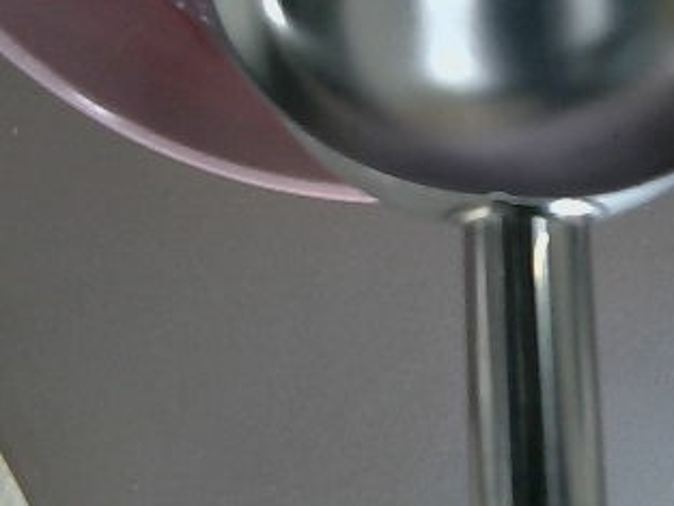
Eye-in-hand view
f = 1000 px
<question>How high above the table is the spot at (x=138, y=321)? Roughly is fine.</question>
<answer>Relative to the table, the height of the spot at (x=138, y=321) is 0 cm.</answer>
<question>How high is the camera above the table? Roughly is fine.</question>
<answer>The camera is 27 cm above the table.</answer>
